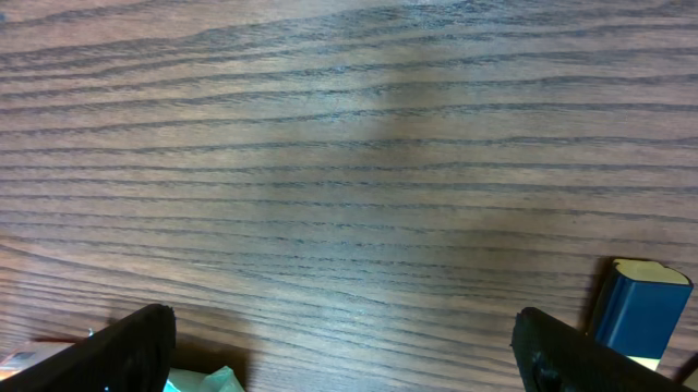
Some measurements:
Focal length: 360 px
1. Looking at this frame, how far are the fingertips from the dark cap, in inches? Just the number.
4.4
